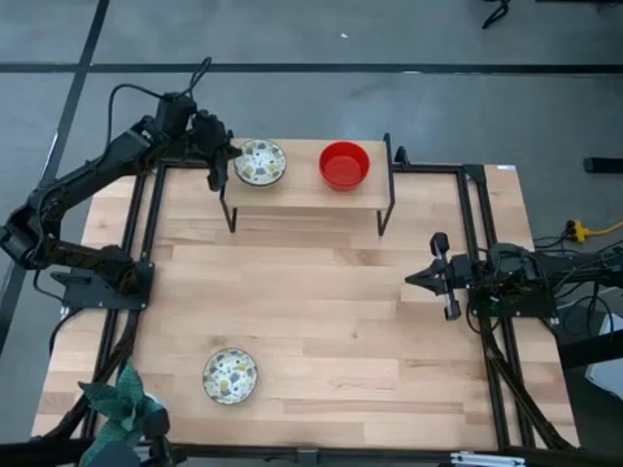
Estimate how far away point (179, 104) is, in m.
0.778
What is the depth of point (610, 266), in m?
0.847
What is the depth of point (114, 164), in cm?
73.4
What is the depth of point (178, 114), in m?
0.781
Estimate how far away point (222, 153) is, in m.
0.896
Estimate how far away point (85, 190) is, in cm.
71.0
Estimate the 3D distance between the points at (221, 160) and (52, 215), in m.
0.345
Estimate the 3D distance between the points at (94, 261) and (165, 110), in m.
0.342
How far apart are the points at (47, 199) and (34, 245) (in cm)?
8.2
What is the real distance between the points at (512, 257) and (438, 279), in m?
0.148
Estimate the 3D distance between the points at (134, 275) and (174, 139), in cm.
34.5
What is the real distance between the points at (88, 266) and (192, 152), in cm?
31.5
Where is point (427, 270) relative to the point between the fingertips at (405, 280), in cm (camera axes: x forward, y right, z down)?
-1.1, 4.5, -2.4
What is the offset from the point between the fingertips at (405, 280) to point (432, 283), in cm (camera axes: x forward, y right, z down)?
-2.4, 5.2, 0.3
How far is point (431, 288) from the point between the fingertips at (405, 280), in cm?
6.0
